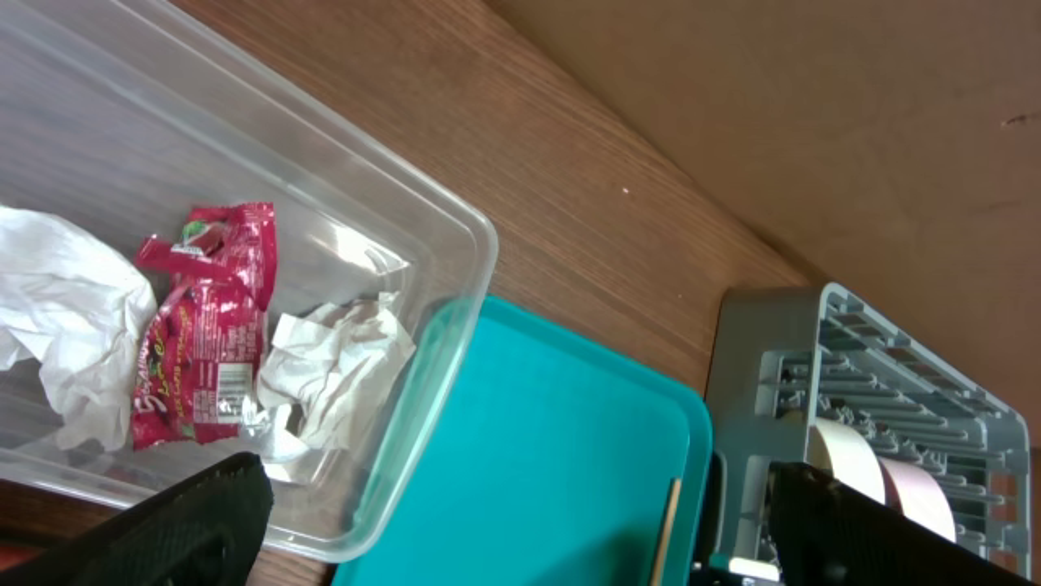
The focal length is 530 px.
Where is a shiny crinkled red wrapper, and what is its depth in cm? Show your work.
Pixel: (205, 326)
Opposite edges: (199, 442), (208, 206)
Span in the image = √((208 - 199)² + (442 - 206)²) = 236 px
Real span ≈ 12.6 cm
Distance = focal length · real span / span in the image = 530 · 12.6 / 236 = 28.3 cm
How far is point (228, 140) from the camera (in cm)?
31.7
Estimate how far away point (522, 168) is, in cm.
43.7
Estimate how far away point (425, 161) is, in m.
0.393
